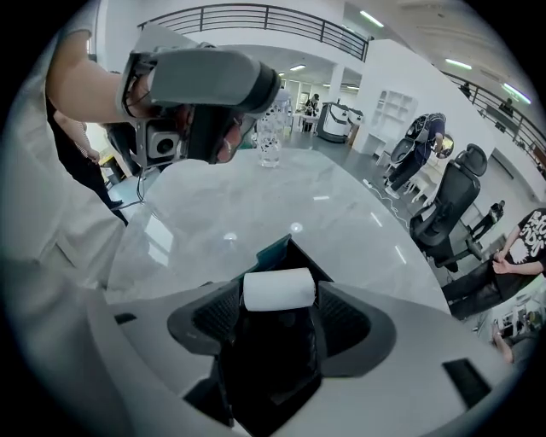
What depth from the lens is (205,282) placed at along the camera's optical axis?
0.533 feet

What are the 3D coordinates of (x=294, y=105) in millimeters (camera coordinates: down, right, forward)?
(-4165, 708, 3780)

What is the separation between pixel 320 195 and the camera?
305mm

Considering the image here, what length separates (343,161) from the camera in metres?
2.422

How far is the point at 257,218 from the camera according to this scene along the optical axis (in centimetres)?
24.5

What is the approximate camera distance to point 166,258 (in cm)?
17.5

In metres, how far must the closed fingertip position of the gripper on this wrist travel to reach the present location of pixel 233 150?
0.118

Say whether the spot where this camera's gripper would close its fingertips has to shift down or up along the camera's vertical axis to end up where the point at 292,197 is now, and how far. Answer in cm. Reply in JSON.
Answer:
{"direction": "up", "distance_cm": 10.3}

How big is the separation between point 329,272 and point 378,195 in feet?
7.476

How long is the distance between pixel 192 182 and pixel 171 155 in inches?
9.21

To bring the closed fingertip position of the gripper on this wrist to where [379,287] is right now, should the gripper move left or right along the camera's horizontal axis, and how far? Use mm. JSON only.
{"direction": "right", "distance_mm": 186}

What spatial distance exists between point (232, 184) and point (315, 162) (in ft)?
0.962

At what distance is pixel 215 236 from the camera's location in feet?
0.694

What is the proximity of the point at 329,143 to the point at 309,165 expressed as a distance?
3610mm

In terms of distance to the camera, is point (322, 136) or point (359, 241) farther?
point (322, 136)

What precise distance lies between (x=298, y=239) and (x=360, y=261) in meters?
0.122

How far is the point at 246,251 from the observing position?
0.201 metres

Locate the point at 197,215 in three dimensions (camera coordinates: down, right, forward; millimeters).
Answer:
(-8, -157, 237)

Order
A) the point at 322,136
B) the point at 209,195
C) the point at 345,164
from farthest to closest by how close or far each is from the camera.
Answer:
1. the point at 322,136
2. the point at 345,164
3. the point at 209,195

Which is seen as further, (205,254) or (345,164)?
(345,164)

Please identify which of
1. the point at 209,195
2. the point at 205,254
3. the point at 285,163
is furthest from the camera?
the point at 285,163

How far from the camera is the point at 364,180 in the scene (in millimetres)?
2017

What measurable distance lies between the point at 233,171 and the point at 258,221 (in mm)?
193

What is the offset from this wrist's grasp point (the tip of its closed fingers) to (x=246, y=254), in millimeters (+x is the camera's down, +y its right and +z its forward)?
(3, -38, 90)

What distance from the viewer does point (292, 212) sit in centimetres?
26.1

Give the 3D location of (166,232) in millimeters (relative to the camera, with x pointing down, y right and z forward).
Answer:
(25, -209, 205)

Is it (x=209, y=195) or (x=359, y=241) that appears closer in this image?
(x=359, y=241)
